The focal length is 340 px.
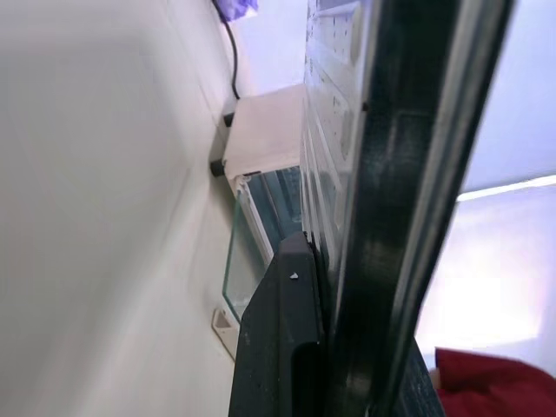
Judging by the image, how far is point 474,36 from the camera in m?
0.037

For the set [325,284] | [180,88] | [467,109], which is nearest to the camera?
[467,109]

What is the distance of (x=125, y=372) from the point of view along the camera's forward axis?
17.0cm

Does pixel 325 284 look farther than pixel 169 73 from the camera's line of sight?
No

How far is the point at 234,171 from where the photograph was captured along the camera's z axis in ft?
1.179

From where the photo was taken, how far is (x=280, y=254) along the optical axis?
0.079 m

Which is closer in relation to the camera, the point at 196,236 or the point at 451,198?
the point at 451,198

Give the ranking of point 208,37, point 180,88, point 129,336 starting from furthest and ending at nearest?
point 208,37 → point 180,88 → point 129,336

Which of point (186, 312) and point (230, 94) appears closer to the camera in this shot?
point (186, 312)

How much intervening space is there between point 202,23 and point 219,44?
0.076 meters

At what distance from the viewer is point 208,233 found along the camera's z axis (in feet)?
1.054

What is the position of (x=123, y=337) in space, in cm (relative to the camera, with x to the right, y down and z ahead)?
(-7.9, 6.5, 17.3)

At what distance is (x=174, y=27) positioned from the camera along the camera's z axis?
0.324m

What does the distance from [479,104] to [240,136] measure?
38.5 centimetres

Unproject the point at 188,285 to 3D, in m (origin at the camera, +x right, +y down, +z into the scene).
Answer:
(-0.067, 0.056, 0.256)

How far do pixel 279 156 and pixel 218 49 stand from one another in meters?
0.244

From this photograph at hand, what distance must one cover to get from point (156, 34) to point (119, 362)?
246 mm

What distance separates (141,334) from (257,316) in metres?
0.149

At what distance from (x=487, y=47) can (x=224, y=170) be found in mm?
338

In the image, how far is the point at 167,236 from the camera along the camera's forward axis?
238mm

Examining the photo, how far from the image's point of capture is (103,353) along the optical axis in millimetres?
158

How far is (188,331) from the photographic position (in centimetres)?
24.3

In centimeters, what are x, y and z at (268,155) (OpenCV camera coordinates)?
(-1.1, -5.8, 36.3)
